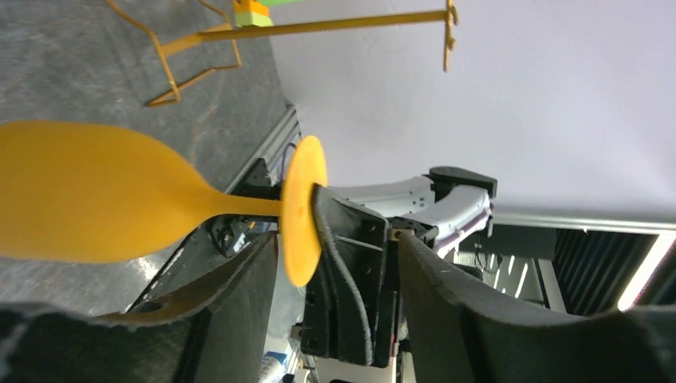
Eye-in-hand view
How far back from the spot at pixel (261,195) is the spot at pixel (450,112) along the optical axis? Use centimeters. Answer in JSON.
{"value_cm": 16.8}
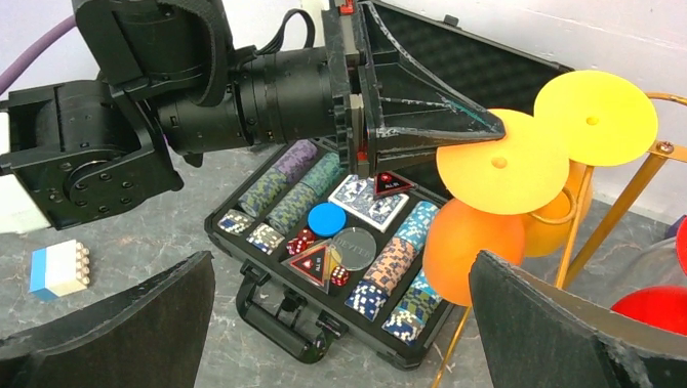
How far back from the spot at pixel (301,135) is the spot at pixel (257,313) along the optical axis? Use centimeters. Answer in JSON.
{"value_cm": 26.6}
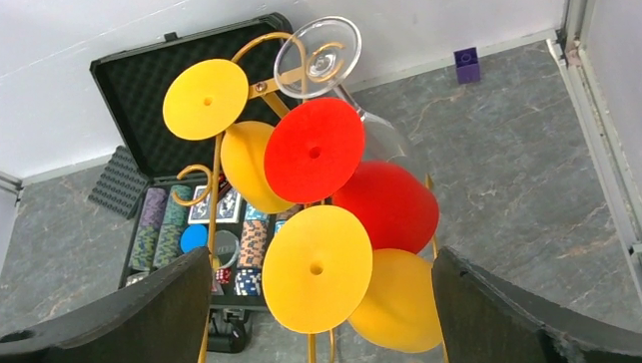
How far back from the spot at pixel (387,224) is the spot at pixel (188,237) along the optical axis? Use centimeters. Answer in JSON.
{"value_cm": 32.4}
